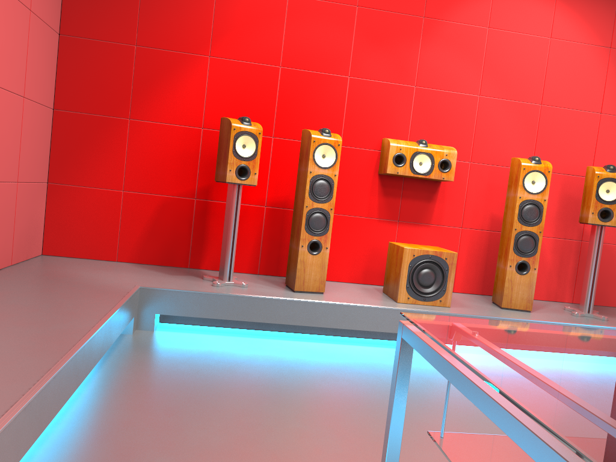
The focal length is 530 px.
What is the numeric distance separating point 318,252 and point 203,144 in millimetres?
1167

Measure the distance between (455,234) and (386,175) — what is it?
708 mm

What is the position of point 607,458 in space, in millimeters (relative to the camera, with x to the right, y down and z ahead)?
(248, 189, 442)

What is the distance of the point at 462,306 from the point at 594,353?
2835mm

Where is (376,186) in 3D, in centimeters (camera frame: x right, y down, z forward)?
(51, -33, 395)

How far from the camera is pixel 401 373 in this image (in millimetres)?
931

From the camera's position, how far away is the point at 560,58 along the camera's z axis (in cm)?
405

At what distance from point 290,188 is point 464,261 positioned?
1.45 meters

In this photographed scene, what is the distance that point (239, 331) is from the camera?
10.6ft

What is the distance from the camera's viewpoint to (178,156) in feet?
12.3

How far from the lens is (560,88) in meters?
4.07

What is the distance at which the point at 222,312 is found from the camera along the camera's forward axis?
3.09 meters

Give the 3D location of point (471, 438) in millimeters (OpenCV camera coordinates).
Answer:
(292, 370, 950)

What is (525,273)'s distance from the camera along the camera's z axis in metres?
3.59

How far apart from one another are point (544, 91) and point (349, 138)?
1.56 metres

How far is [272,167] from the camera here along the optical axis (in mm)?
3842

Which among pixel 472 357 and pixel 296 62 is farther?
pixel 296 62

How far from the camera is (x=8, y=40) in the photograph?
2.85 meters

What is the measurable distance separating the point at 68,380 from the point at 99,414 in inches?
9.3

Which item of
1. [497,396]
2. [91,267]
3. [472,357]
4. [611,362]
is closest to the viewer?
[497,396]

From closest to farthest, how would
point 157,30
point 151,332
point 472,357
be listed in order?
point 472,357 → point 151,332 → point 157,30

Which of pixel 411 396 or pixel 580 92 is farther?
pixel 580 92

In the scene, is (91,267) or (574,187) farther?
(574,187)
